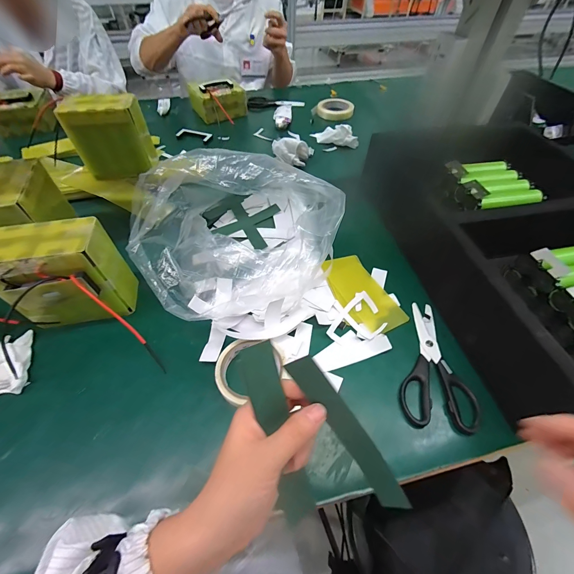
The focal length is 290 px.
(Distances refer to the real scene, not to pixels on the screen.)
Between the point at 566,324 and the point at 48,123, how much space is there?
1.23m

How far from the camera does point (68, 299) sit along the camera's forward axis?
0.41m

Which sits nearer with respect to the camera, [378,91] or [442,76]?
[442,76]

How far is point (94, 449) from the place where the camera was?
34.7cm

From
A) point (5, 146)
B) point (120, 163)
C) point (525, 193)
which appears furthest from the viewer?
point (5, 146)

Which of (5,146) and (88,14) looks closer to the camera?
(5,146)

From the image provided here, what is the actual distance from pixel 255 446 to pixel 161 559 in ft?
0.28

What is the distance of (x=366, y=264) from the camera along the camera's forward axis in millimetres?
516

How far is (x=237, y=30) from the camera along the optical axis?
97.1cm

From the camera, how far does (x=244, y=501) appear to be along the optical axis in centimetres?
18.1

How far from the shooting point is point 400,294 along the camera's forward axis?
48.0 centimetres

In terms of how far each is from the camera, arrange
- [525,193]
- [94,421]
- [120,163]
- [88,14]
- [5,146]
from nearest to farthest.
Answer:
1. [94,421]
2. [525,193]
3. [120,163]
4. [5,146]
5. [88,14]

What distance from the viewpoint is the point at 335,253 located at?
53.0 cm

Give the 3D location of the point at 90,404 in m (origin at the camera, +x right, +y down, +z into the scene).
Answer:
(-0.262, 0.157, 0.379)

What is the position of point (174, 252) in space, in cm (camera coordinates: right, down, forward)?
(-18.5, -5.7, 46.7)

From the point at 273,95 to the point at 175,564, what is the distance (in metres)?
1.28

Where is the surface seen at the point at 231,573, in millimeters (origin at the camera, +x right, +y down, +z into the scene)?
(-76, 396, 394)

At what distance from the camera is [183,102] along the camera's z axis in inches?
39.52

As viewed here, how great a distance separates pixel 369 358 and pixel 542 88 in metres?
0.87

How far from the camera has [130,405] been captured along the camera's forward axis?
37.9 centimetres

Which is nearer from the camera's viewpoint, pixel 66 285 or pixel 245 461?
pixel 245 461

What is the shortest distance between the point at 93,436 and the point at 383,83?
52.65 inches

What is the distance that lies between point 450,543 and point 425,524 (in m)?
0.04
